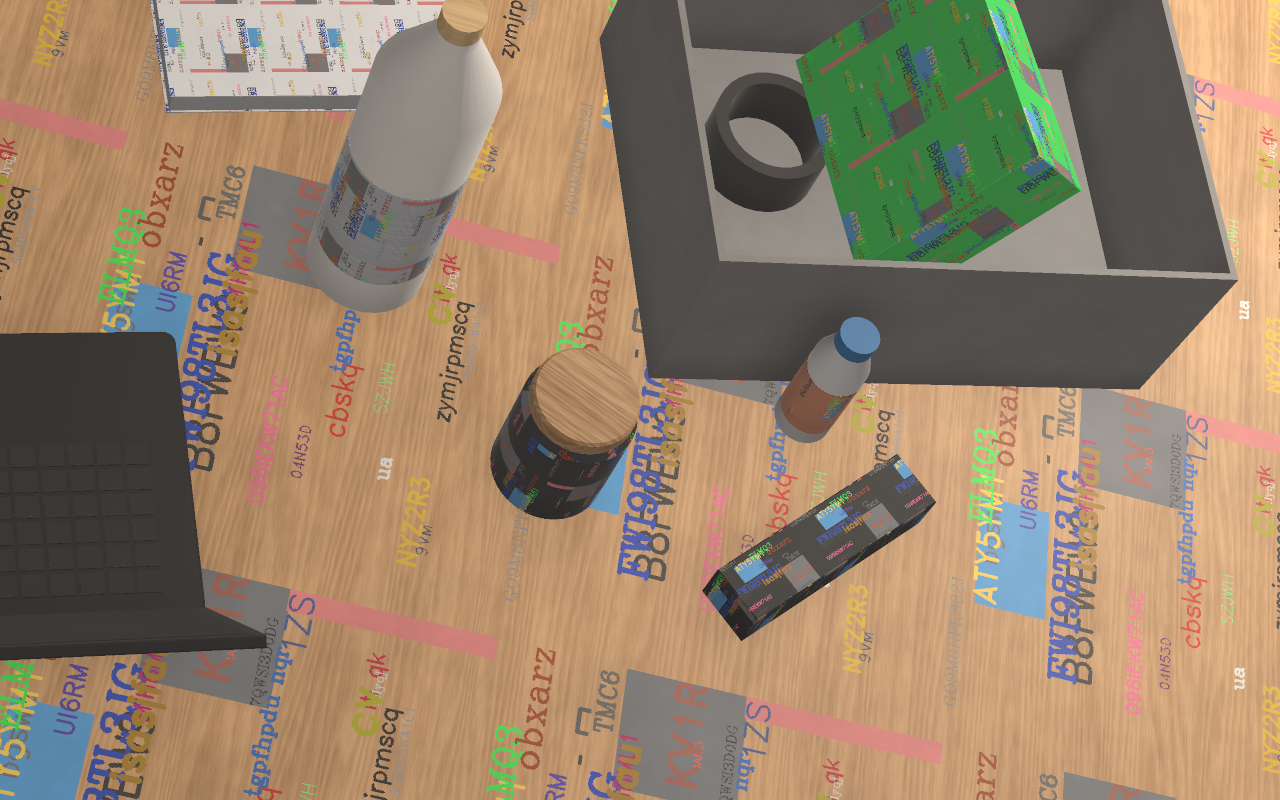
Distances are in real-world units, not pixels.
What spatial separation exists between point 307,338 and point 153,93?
0.736 feet

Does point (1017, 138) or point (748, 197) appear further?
point (748, 197)

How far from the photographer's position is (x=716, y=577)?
204.6 cm

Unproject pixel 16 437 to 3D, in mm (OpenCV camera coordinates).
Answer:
(-419, 25, 1963)

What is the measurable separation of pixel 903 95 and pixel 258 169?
1.563 feet

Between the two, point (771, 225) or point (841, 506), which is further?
point (771, 225)

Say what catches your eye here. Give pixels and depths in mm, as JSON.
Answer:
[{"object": "jar", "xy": [565, 433], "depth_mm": 1966}]

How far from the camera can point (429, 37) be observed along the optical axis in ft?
6.161

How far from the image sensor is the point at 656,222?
6.997 ft

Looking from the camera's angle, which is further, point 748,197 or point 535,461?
point 748,197

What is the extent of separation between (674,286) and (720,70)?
0.272 meters

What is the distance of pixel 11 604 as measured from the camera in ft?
6.252

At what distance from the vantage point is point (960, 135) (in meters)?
2.105

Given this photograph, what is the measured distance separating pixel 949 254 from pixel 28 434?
0.669 metres

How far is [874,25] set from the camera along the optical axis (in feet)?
7.220

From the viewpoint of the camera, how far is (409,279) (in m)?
2.075

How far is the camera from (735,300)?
80.84 inches

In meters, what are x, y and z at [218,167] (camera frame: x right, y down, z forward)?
(-0.306, -0.169, 2.122)
